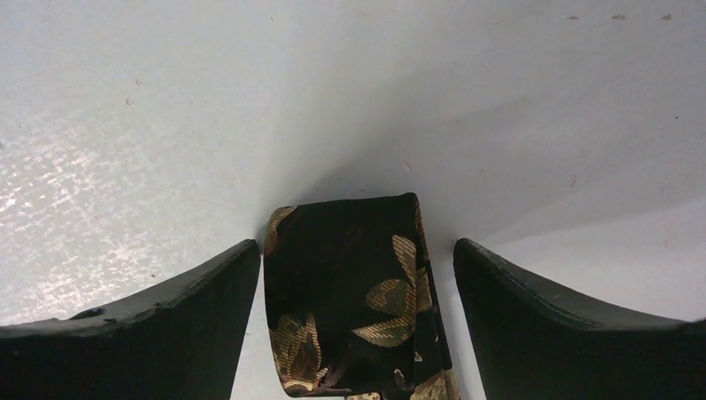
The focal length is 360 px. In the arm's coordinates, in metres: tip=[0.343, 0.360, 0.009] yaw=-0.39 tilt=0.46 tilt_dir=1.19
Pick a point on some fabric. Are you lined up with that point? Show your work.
Fabric: at (359, 337)
Where the gripper would land: (354, 243)
Offset right in the picture ≈ 0.002 m
Offset up in the picture ≈ -0.001 m
Picture right, in the arm's axes = (cos(yaw), sin(yaw)) = (cos(-0.39), sin(-0.39)) = (0.925, -0.380)
Picture up, in the arm's axes = (-sin(yaw), cos(yaw)) = (0.380, 0.925)
Move = offset right × picture right + offset up × picture up = 0.002 × (0.925, -0.380) + (-0.001) × (0.380, 0.925) = (0.001, -0.002) m
Target = tip + move = (0.343, 0.360) + (0.001, -0.002) = (0.344, 0.358) m
Length of the move = √(0.001² + (-0.002)²) = 0.002 m
Lined up (within 0.02 m)? 0.002 < 0.02, so yes
